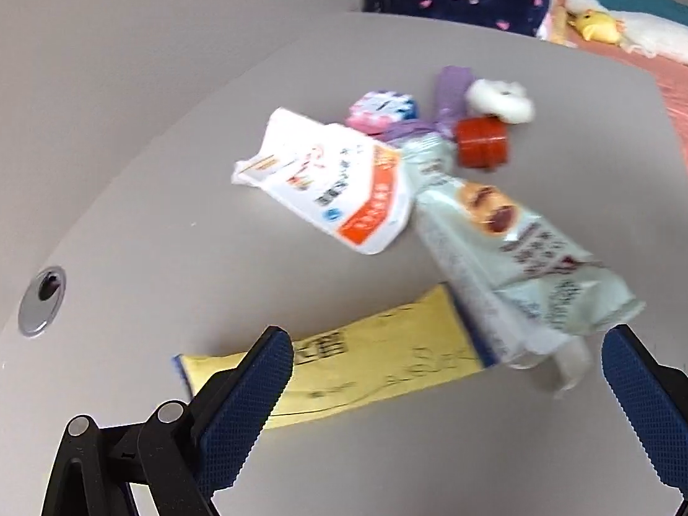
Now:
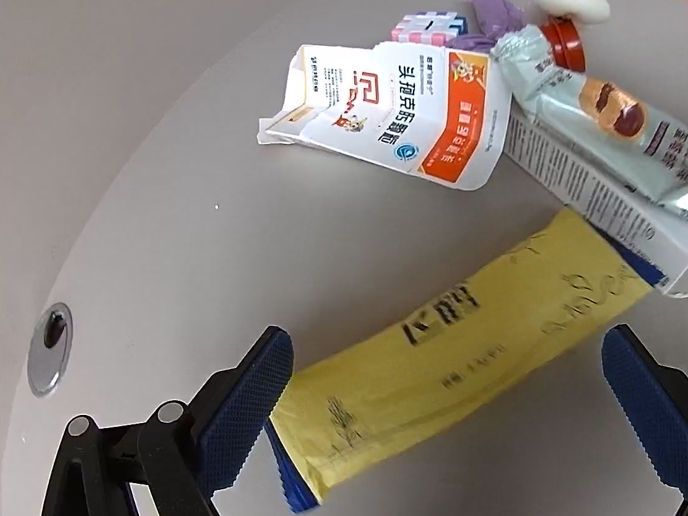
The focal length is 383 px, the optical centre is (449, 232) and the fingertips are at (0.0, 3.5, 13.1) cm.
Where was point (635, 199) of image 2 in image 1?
[483, 284]
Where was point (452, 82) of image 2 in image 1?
[375, 166]
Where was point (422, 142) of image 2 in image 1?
[346, 209]
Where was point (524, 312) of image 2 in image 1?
[375, 363]
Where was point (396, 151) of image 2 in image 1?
[325, 212]
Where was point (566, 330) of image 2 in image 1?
[402, 383]
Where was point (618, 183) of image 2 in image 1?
[473, 270]
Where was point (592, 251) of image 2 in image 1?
[439, 330]
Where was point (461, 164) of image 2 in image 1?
[368, 232]
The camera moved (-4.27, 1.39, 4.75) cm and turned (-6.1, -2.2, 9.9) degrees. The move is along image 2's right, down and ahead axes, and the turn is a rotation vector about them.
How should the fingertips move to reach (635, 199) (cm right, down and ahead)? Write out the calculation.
Match in image 1: (483, 284)
Lens distortion: too large to triangulate
Depth by eye ≈ 13.1 cm
Right of the camera ≈ 7.0 cm
Down from the camera ≈ -1.3 cm
From the fingertips = (right, down, depth) - fingertips = (7.0, -1.3, 13.1) - (0.0, 3.5, 13.1) = (7.0, -4.8, 0.0) cm
Would closing now pinch that exact spot? no
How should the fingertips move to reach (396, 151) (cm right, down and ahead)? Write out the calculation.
Match in image 1: (325, 212)
Lens distortion: too large to triangulate
Depth by eye ≈ 16.5 cm
Right of the camera = (x - centre x) * depth / focal length = (396 - 449) * 16.5 / 383 = -2.3 cm
Down from the camera = (y - centre y) * depth / focal length = (151 - 232) * 16.5 / 383 = -3.5 cm
From the fingertips = (right, down, depth) - fingertips = (-2.3, -3.5, 16.5) - (0.0, 3.5, 13.1) = (-2.3, -7.0, 3.4) cm
Would closing now pinch that exact spot? no
